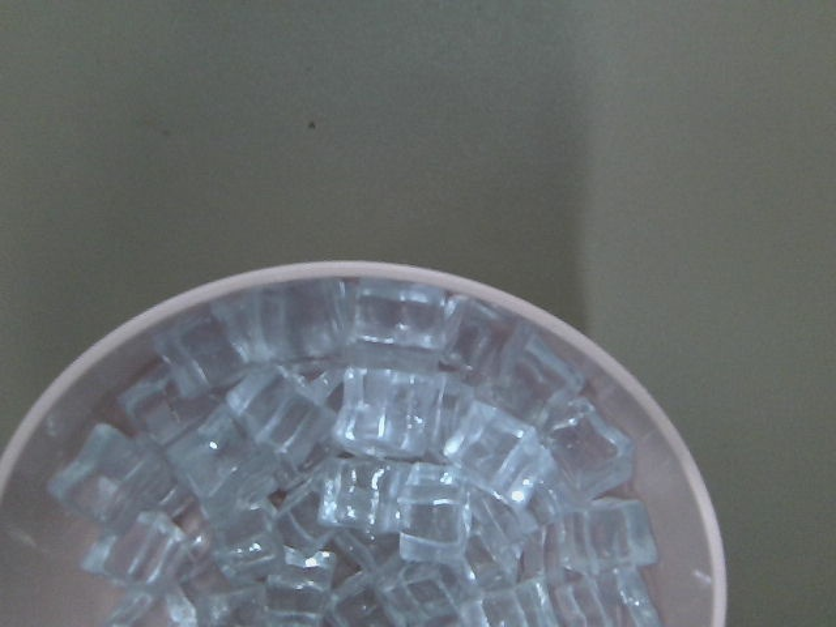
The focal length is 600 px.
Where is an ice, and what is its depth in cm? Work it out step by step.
Pixel: (434, 495)
Edge pixels: (400, 512), (469, 512)
Span in pixels = 469 - 400 = 69 px
Real span ~ 2.3 cm
Distance from the camera = focal length * real span / span in pixels = 600 * 2.3 / 69 = 20.0 cm
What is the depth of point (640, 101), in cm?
22.6
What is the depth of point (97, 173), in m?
0.23
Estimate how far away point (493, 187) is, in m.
0.23
